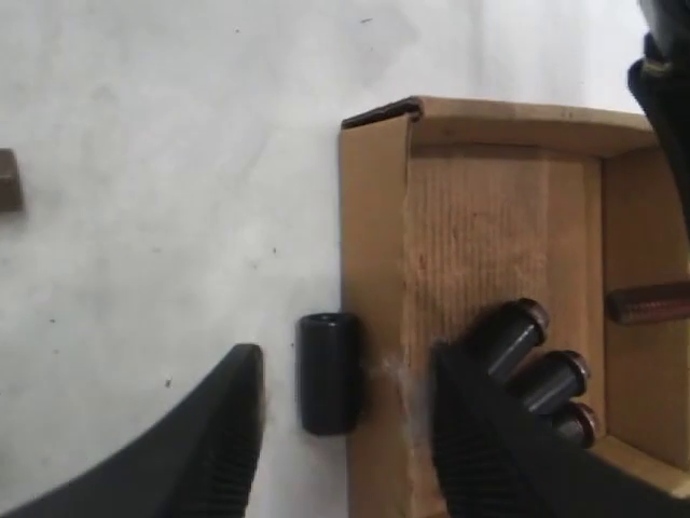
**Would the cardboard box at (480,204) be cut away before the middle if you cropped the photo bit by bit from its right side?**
Yes

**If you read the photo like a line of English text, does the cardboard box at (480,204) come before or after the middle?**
After

